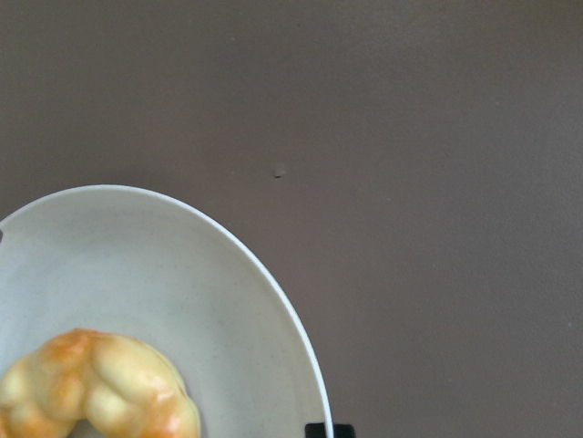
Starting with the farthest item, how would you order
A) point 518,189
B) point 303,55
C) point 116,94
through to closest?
point 116,94, point 303,55, point 518,189

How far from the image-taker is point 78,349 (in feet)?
0.55

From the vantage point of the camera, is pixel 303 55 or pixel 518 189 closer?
pixel 518 189

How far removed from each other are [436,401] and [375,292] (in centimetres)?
4.7

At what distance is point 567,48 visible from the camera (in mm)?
160

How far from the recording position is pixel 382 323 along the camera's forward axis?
17.0 cm

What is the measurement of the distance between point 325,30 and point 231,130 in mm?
59

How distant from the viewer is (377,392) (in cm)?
16.8

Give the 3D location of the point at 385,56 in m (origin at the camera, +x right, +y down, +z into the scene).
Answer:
(0.039, -0.067, 0.176)

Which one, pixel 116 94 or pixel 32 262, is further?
pixel 116 94

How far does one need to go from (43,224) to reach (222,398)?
4.17 inches

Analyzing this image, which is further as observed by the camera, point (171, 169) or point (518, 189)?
point (171, 169)

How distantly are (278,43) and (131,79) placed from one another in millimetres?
74

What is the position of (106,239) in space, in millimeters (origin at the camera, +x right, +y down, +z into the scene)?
(-81, 10, 183)

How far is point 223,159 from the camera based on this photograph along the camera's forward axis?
19.0 cm

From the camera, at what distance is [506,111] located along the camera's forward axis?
6.44 inches

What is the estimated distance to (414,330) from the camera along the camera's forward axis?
0.17 metres

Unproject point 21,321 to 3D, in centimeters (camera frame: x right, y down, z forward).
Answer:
(-12.2, 4.7, 18.9)

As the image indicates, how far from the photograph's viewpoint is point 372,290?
17.2cm

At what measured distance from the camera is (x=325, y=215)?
0.18 m

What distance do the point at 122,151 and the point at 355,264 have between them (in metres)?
0.12

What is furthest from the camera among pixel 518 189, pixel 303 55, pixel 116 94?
pixel 116 94

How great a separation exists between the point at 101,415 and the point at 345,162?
136mm
